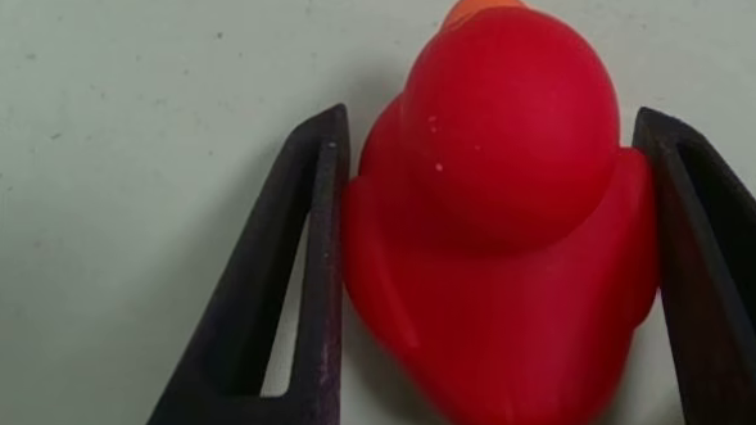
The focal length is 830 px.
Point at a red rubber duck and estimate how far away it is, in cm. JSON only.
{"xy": [499, 217], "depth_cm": 9.3}
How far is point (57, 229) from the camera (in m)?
0.124
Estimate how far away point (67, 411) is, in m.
0.119
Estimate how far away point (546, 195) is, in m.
0.091
